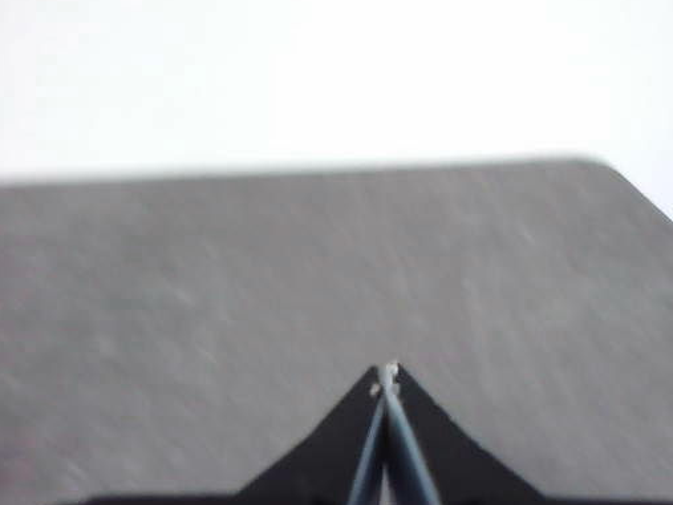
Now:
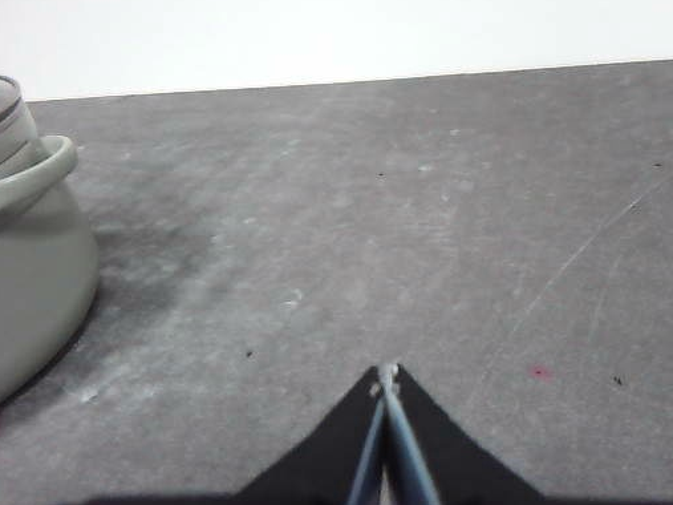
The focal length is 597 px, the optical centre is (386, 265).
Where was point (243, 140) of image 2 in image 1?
out of view
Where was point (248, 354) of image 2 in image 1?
out of view
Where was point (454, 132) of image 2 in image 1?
[214, 244]
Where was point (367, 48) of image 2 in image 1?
[119, 141]
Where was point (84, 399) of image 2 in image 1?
out of view
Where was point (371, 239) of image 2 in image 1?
[142, 383]
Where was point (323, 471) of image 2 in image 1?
on the gripper
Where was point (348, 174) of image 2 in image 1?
[112, 300]
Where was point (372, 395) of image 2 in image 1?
on the gripper
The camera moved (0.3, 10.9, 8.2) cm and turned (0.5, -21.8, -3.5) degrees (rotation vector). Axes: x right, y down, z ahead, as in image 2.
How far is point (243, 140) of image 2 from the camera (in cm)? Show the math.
Same point in image 1: out of view, so can't triangulate
Estimated depth ≈ 63.4 cm
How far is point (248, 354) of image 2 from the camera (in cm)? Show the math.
Same point in image 1: out of view, so can't triangulate
Estimated depth ≈ 33.9 cm
